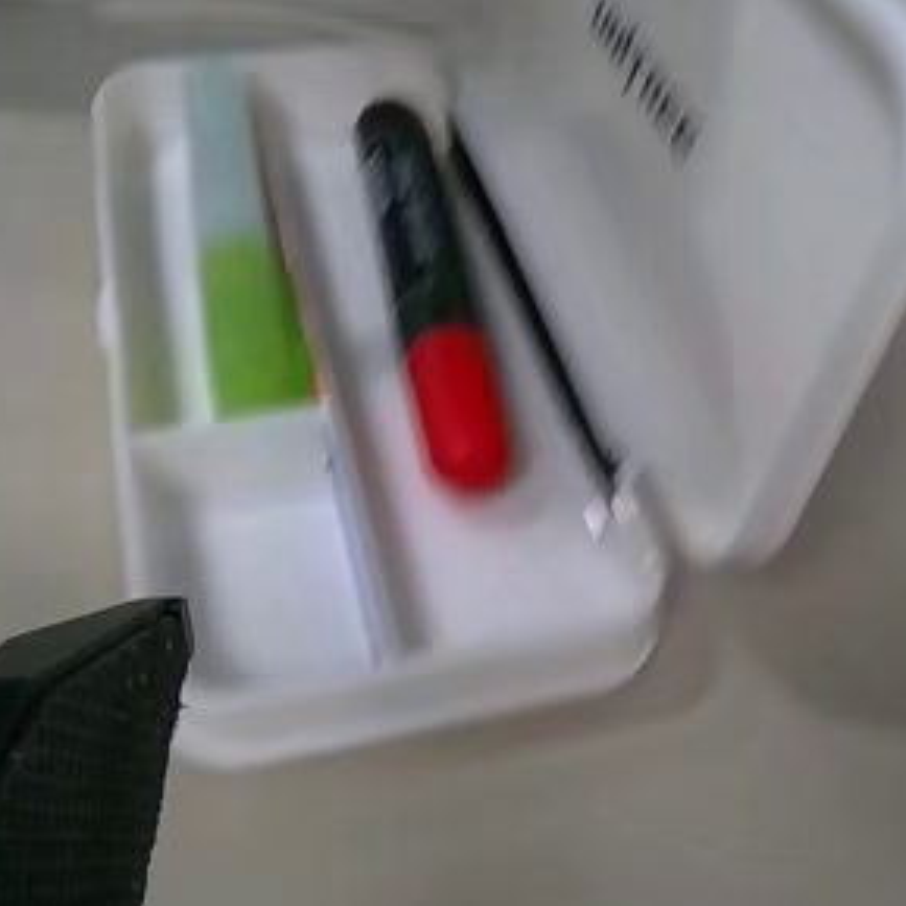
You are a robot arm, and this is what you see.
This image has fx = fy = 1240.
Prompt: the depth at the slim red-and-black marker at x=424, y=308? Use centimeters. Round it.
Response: Somewhere near 25 cm.

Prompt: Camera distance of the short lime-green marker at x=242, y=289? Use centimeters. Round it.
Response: Roughly 25 cm from the viewpoint.

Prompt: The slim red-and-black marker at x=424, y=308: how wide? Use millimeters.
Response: About 17 mm, judging by the image.

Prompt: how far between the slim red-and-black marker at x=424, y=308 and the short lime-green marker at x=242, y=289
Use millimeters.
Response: ~37 mm

